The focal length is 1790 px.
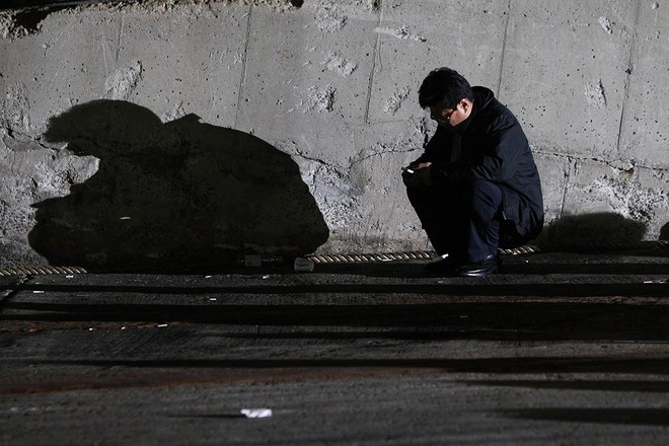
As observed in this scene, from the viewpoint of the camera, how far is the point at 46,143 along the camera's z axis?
10.7 m

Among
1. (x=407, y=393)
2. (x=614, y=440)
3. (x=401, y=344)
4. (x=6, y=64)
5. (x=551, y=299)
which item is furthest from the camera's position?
(x=6, y=64)

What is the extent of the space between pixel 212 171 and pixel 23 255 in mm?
1268

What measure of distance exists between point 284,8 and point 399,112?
923mm

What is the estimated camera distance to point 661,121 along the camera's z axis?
430 inches

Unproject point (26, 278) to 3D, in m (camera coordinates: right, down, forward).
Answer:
(-1.81, 0.32, 10.48)

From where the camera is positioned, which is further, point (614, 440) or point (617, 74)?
point (617, 74)

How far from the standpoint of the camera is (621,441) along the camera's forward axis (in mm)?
4918

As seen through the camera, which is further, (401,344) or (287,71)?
(287,71)

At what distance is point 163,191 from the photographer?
10.7 metres

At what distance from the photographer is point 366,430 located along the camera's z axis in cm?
524

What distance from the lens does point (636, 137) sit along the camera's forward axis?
35.9ft

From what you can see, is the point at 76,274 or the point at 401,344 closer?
the point at 401,344

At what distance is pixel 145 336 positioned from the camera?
306 inches

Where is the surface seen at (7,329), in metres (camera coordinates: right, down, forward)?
(-1.52, 0.50, 8.28)

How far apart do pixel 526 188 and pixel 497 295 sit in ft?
3.60

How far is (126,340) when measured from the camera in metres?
7.68

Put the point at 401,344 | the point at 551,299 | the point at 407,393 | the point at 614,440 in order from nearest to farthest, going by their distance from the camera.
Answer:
the point at 614,440
the point at 407,393
the point at 401,344
the point at 551,299

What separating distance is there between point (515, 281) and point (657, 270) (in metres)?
0.90

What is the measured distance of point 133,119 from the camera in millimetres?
10625

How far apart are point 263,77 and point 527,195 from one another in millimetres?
1904

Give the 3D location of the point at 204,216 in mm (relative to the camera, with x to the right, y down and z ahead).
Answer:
(-789, -40, 10812)

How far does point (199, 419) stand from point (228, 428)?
7.2 inches
